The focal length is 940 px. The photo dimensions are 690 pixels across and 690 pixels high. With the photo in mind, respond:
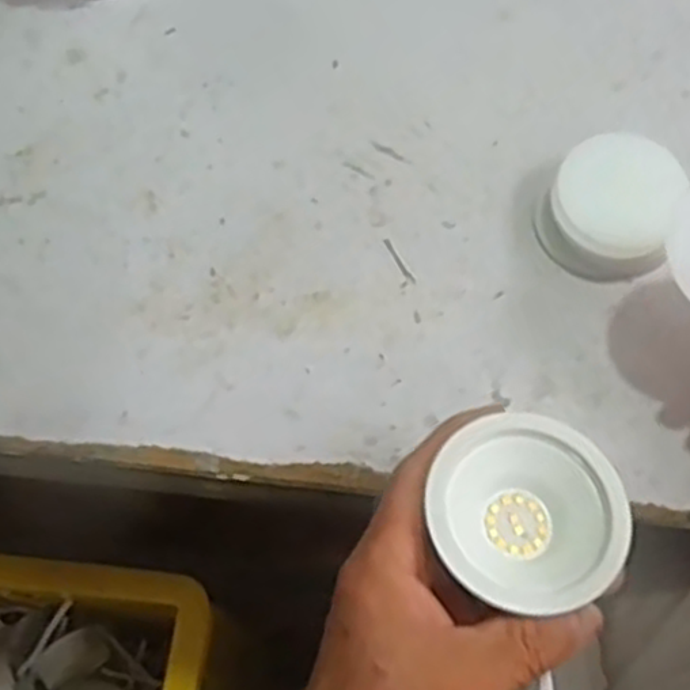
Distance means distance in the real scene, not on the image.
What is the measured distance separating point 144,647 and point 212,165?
601mm

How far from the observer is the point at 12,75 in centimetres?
47.9

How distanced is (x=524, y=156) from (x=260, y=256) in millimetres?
137

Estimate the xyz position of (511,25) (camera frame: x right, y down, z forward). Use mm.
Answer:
(85, -164, 475)

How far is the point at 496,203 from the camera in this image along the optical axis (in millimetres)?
444

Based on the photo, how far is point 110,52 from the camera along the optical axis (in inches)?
19.03

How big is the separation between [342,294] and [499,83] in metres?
0.137

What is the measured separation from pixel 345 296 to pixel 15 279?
0.151m

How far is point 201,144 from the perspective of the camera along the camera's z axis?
0.463m

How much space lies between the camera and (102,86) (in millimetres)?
476

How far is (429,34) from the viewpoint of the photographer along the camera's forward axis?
475 millimetres

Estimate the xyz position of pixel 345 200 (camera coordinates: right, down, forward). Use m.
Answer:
(0.001, -0.069, 0.448)

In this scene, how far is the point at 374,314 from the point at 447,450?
10.4 centimetres

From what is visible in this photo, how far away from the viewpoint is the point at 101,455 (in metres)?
0.412

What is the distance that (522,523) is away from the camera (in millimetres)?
344

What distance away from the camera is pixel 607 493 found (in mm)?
334

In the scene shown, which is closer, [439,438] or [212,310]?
[439,438]

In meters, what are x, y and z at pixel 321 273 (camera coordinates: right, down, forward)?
(-0.011, -0.033, 0.435)

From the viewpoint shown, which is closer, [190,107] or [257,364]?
[257,364]

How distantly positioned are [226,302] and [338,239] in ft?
0.195

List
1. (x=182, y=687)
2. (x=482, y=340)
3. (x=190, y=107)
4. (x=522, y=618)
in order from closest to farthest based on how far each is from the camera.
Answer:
(x=522, y=618)
(x=482, y=340)
(x=190, y=107)
(x=182, y=687)

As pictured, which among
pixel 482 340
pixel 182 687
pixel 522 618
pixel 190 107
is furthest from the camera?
pixel 182 687

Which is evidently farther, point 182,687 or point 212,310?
point 182,687
